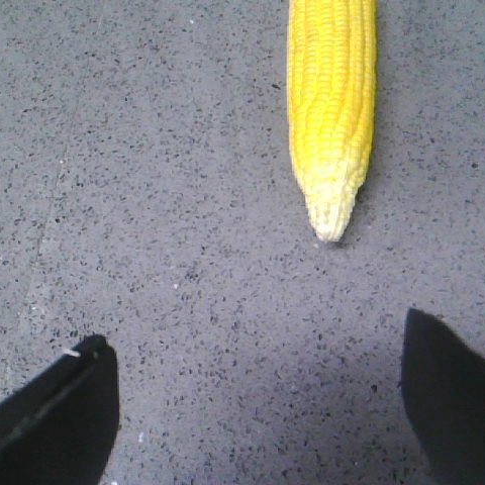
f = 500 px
Prompt: How far away is the corn seen at x=331, y=32 from the hand's fingertips?
A. 18.2 inches
B. 8.4 inches
Response: B.

